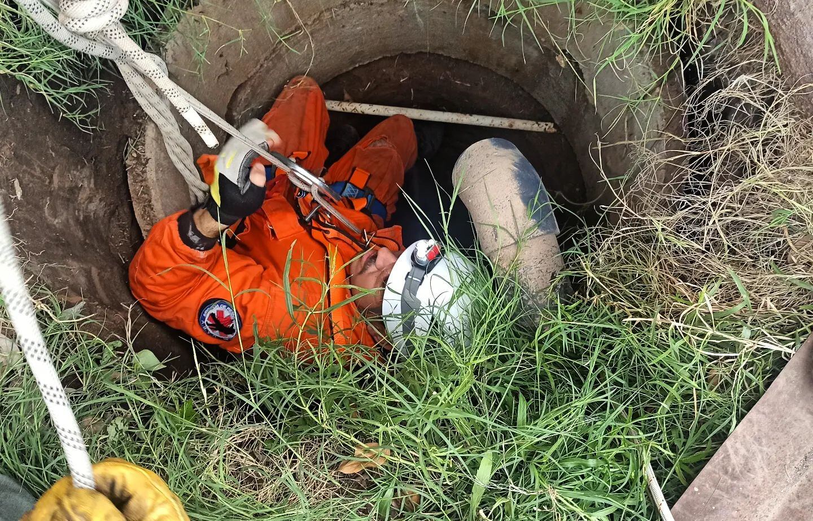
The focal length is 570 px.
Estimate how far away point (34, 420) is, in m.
0.897
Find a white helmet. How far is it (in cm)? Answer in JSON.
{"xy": [426, 293], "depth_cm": 112.8}
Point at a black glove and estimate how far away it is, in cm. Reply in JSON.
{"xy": [239, 176], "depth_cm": 107.5}
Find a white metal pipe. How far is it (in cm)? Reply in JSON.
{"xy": [442, 116], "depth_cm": 164.3}
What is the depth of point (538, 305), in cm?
107.0
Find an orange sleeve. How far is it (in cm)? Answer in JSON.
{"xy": [202, 287], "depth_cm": 117.5}
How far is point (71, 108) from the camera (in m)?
1.030
